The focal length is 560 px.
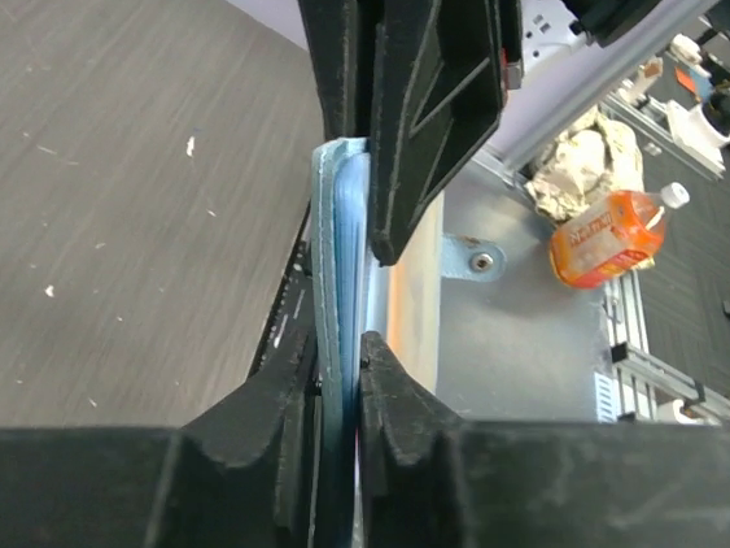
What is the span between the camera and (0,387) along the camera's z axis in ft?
1.383

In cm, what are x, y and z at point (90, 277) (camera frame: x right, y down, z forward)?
(-25.1, 0.3, 49.9)

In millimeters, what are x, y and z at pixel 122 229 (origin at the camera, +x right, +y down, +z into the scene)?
(-238, -44, 538)

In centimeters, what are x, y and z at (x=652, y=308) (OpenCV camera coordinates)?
(131.3, 15.6, 260.6)

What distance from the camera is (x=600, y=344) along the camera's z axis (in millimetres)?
850

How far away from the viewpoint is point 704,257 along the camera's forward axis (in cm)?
314.9

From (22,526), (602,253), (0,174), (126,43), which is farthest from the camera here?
(602,253)

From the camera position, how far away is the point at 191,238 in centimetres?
57.3

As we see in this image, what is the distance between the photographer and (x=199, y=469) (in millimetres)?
41

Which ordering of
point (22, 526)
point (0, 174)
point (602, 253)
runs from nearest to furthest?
point (22, 526), point (0, 174), point (602, 253)

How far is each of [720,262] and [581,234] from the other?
2.938m

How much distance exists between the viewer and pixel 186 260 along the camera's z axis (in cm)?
55.8

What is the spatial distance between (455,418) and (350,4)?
126mm

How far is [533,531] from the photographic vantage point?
0.100 ft

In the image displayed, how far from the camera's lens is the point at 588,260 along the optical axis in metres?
0.824

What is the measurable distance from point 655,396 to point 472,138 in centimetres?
81.0

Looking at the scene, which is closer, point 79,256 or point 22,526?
point 22,526

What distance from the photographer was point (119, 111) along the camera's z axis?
0.600m

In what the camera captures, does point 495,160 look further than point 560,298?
Yes

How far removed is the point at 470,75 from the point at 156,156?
0.494m

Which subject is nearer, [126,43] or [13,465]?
[13,465]

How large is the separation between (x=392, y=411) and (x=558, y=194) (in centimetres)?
90.3

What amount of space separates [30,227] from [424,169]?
0.456 m
